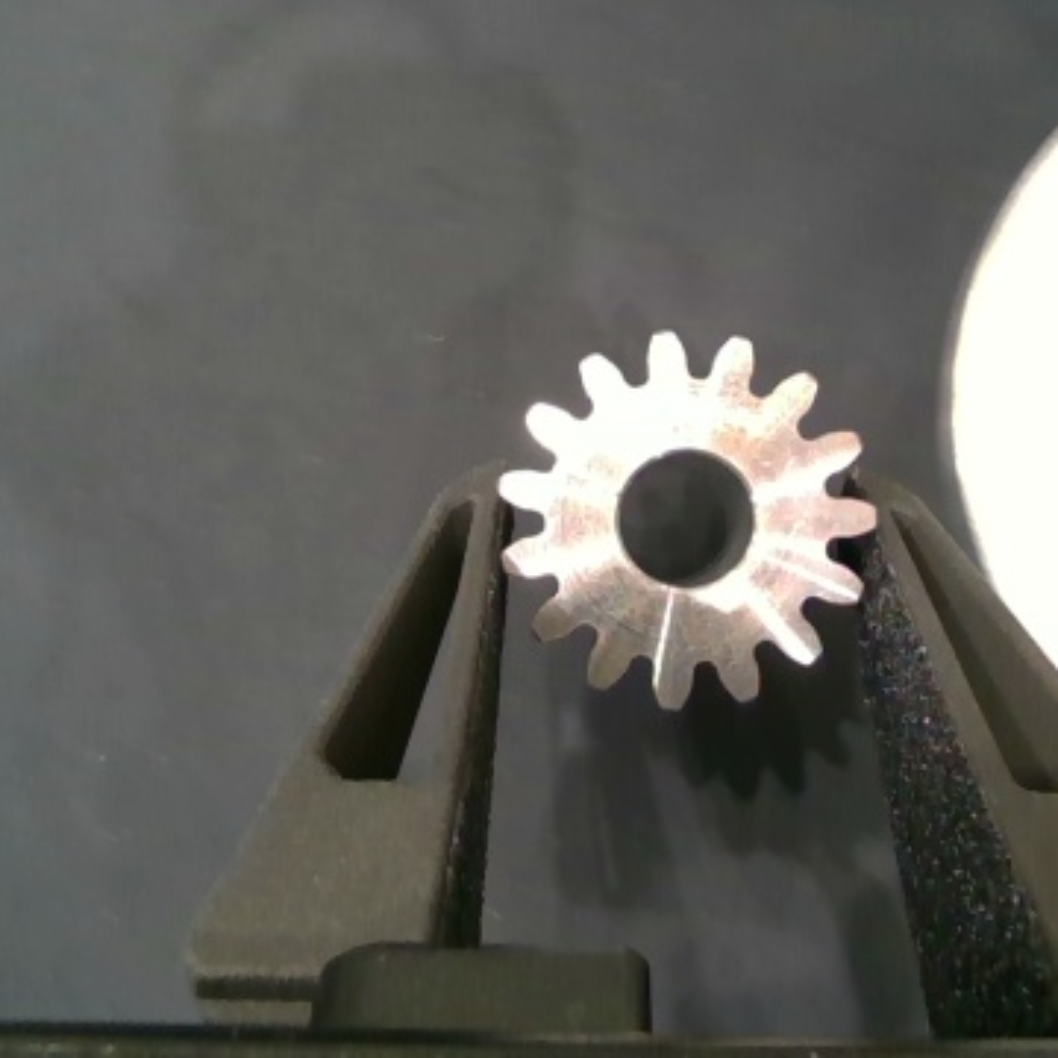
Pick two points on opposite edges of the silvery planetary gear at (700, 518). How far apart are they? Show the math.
Actual span ≈ 3.7 cm
Opposite edges: (543, 525), (872, 511)
Apparent span = √((872 − 543)² + (525 − 511)²) = 329 px
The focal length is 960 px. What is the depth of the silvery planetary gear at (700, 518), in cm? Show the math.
Depth = focal length × actual span ÷ apparent span = 960 × 3.7 ÷ 329 = 10.8 cm
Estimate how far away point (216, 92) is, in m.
0.158
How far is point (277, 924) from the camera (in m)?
0.066
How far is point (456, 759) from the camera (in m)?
0.077
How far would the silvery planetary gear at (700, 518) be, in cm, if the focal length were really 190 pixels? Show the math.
Depth = focal length × actual span ÷ apparent span = 190 × 3.7 ÷ 329 = 2.1 cm
